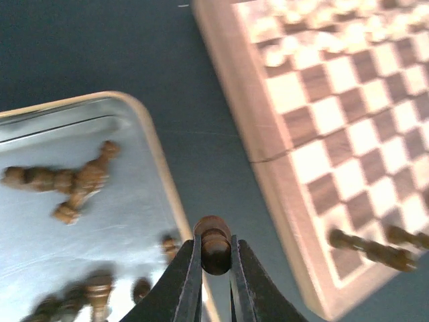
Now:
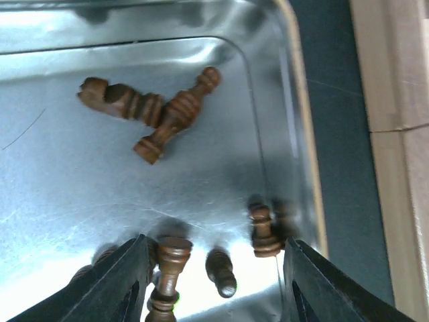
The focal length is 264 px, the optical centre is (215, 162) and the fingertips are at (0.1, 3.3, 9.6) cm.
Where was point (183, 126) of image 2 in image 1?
[91, 190]
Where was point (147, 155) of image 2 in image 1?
[65, 218]
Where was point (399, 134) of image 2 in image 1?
[266, 164]
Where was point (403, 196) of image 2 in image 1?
[280, 209]
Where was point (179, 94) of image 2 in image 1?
[85, 166]
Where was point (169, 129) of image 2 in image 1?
[80, 194]
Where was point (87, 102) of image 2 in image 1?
[10, 185]
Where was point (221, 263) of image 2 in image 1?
[143, 290]
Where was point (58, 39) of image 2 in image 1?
out of view
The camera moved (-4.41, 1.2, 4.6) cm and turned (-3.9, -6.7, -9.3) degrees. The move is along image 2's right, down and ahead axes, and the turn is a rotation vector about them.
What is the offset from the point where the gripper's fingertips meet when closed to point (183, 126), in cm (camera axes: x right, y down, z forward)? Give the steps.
In image 1: (91, 190)
Lens distortion: small
Without the rotation = (91, 190) rotated by (3.9, 6.7, 9.3) degrees = (126, 154)
Parallax in x = 126 - 183 = -57 px
Pixels from centre = 126 - 215 = -89 px
Depth = (focal length * move right - pixels from centre * move ahead) / parallax = (264 * (-4.41) - (-89) * 4.6) / (-57) = (-1164.24 - (-409.4)) / (-57) = -754.84 / (-57) = 13.2 cm
Right of the camera = (x - centre x) * depth / focal length = (183 - 215) * 13.2 / 264 = -1.6 cm
Down from the camera = (y - centre y) * depth / focal length = (126 - 162) * 13.2 / 264 = -1.8 cm
From the fingertips = (right, down, depth) - fingertips = (-1.6, -1.8, 13.2) - (0.1, 3.3, 9.6) = (-1.7, -5.1, 3.6) cm
Between the fingers? no
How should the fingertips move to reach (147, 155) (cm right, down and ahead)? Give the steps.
In image 1: (65, 218)
Lens distortion: small
Without the rotation = (65, 218) rotated by (3.9, 6.7, 9.3) degrees = (99, 176)
Parallax in x = 99 - 147 = -48 px
Pixels from centre = 99 - 215 = -116 px
Depth = (focal length * move right - pixels from centre * move ahead) / parallax = (264 * (-4.41) - (-116) * 4.6) / (-48) = (-1164.24 - (-533.6)) / (-48) = -630.64 / (-48) = 13.1 cm
Right of the camera = (x - centre x) * depth / focal length = (147 - 215) * 13.1 / 264 = -3.4 cm
Down from the camera = (y - centre y) * depth / focal length = (155 - 162) * 13.1 / 264 = -0.3 cm
From the fingertips = (right, down, depth) - fingertips = (-3.4, -0.3, 13.1) - (0.1, 3.3, 9.6) = (-3.5, -3.6, 3.5) cm
Between the fingers? no
